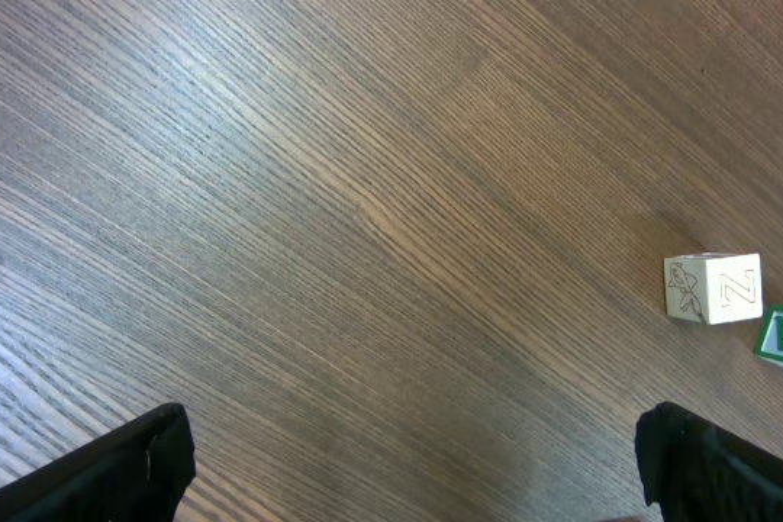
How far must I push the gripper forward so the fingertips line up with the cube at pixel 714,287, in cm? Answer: 11.5
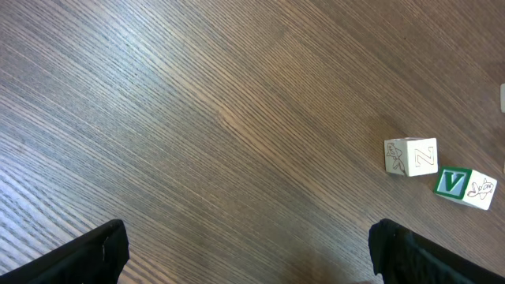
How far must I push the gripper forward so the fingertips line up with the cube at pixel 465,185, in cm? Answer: 11.5
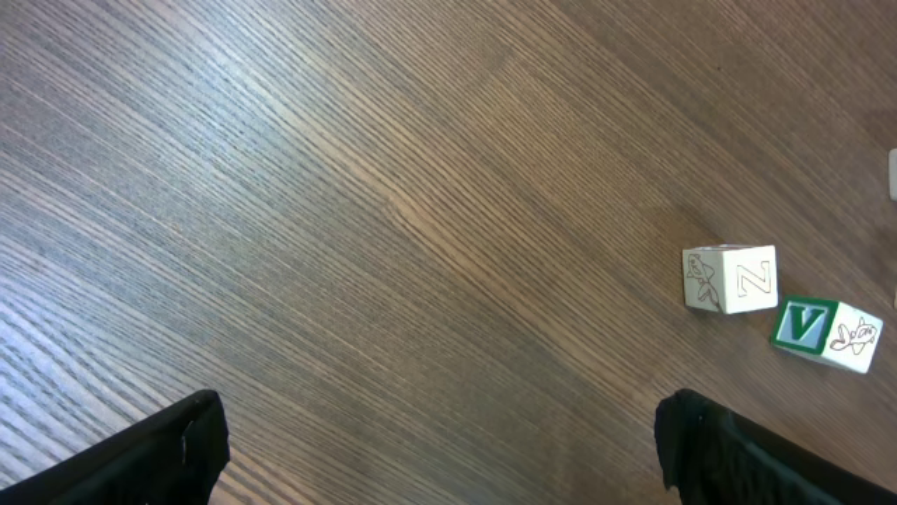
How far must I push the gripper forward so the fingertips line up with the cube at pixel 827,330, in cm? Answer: 11.5
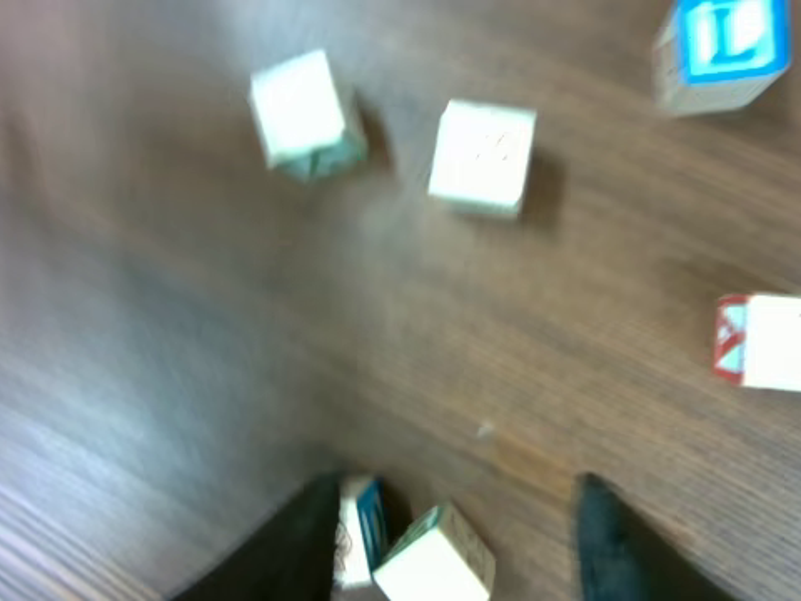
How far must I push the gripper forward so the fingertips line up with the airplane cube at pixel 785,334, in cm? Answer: 7.7
